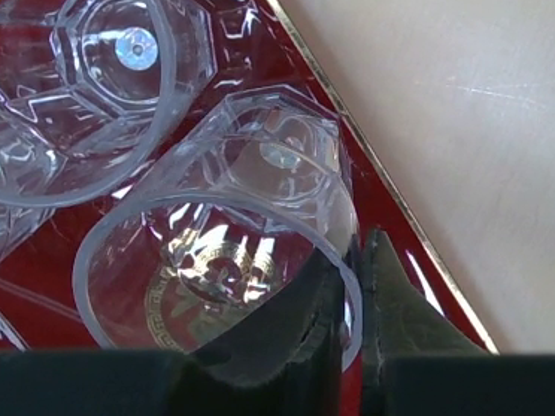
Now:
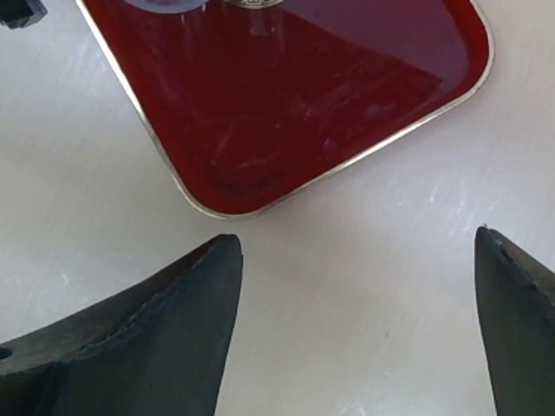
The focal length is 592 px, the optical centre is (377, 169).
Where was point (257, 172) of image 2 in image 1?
out of view
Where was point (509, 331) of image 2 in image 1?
on the gripper
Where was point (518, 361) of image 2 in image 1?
on the gripper
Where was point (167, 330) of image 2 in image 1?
on the gripper
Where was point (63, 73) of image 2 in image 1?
out of view
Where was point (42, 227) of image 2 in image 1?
out of view
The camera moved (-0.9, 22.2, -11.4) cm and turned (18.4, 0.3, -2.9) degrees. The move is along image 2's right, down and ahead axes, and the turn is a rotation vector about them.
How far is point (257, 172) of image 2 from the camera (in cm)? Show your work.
Same point in image 1: out of view, so can't triangulate
Depth: about 29.3 cm
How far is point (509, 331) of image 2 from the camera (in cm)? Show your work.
Same point in image 1: it moves with the camera, so can't triangulate
Depth: about 11.0 cm
